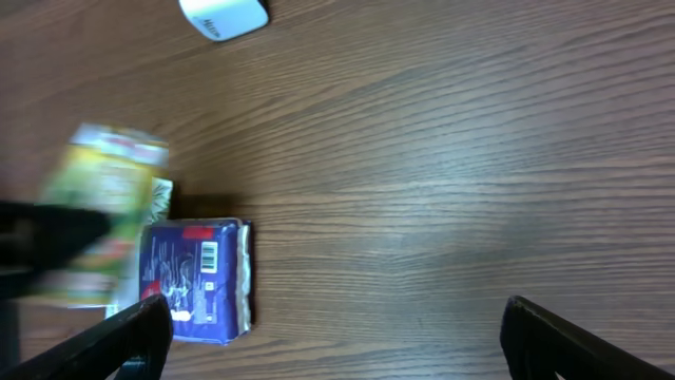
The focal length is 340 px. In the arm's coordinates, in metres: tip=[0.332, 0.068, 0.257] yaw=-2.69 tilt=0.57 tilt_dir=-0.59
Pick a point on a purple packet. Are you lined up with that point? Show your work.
Purple packet: at (195, 262)
Spot straight below the gripper: (416, 237)
Gap right in the picture ≈ -0.231 m
Gap up in the picture ≈ -0.030 m
Picture right, in the arm's axes = (cos(yaw), sin(yaw)) = (cos(-2.69), sin(-2.69)) = (-0.900, -0.436)
Picture up, in the arm's axes = (-sin(yaw), cos(yaw)) = (0.436, -0.900)
Move = gap right × picture right + gap up × picture up = -0.231 × (-0.900, -0.436) + (-0.030) × (0.436, -0.900) = (0.195, 0.128) m
Goal = tip + move = (0.332, 0.068) + (0.195, 0.128) = (0.527, 0.196) m
Distance to move = √(0.195² + 0.128²) = 0.233 m
Lined up (within 0.02 m)? 0.233 ≥ 0.02, so no
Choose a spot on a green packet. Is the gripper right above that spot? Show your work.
Green packet: at (116, 156)
Spot straight below the gripper: (416, 237)
Gap right in the picture ≈ -0.201 m
Gap up in the picture ≈ 0.066 m
Picture right, in the arm's axes = (cos(yaw), sin(yaw)) = (cos(-2.69), sin(-2.69)) = (-0.900, -0.436)
Picture up, in the arm's axes = (-sin(yaw), cos(yaw)) = (0.436, -0.900)
Move = gap right × picture right + gap up × picture up = -0.201 × (-0.900, -0.436) + 0.066 × (0.436, -0.900) = (0.210, 0.028) m
Goal = tip + move = (0.332, 0.068) + (0.210, 0.028) = (0.542, 0.096) m
Distance to move = √(0.210² + 0.028²) = 0.212 m
Lined up (within 0.02 m)? 0.212 ≥ 0.02, so no
